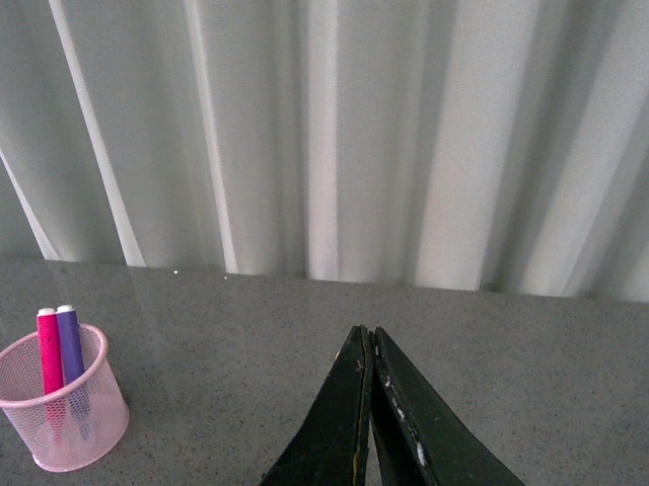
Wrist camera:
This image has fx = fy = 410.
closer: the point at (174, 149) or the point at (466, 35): the point at (466, 35)
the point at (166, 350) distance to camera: 48.2cm
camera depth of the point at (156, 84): 52.0cm
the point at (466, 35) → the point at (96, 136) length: 45.8cm
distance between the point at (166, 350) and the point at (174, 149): 28.1cm
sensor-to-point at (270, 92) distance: 51.1cm
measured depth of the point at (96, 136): 51.0cm
